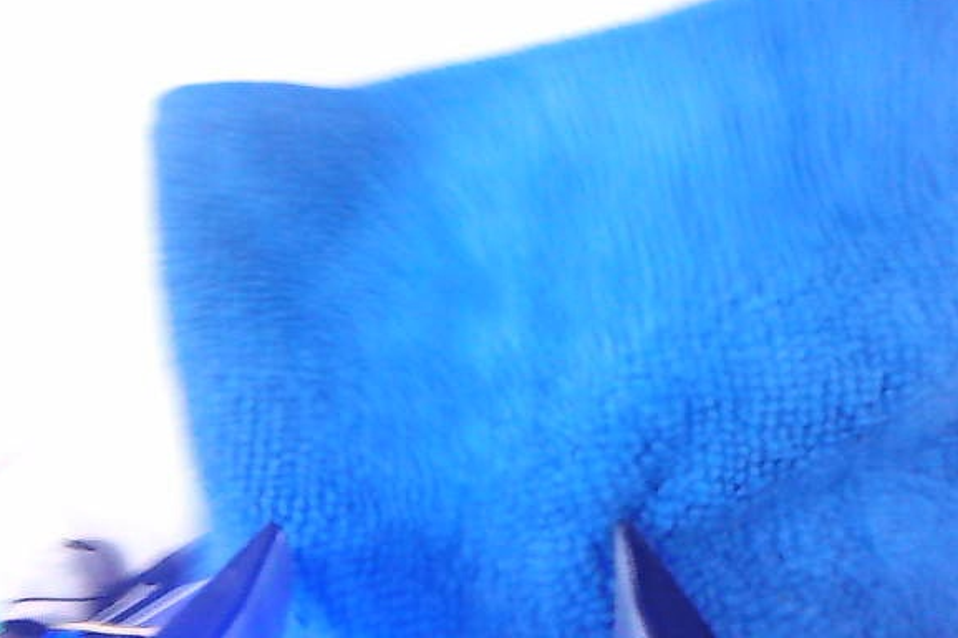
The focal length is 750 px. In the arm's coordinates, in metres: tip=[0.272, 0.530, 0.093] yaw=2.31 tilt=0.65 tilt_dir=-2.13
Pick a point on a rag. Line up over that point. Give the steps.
Rag: pixel (610, 323)
Where the gripper would land: (481, 500)
Offset right in the picture ≈ 0.017 m
Offset up in the picture ≈ 0.025 m
Picture right, in the arm's axes = (cos(yaw), sin(yaw)) = (cos(2.31), sin(2.31)) = (-0.674, 0.739)
Picture up, in the arm's axes = (-sin(yaw), cos(yaw)) = (-0.739, -0.674)
Move = offset right * picture right + offset up * picture up = 0.017 * (-0.674, 0.739) + 0.025 * (-0.739, -0.674) = (-0.030, -0.004) m
Target = tip + move = (0.272, 0.530) + (-0.030, -0.004) = (0.242, 0.526) m
Distance to move = sqrt((-0.030)^2 + (-0.004)^2) = 0.030 m
Lined up before the move (within 0.02 m)? 0.030 >= 0.02, so no
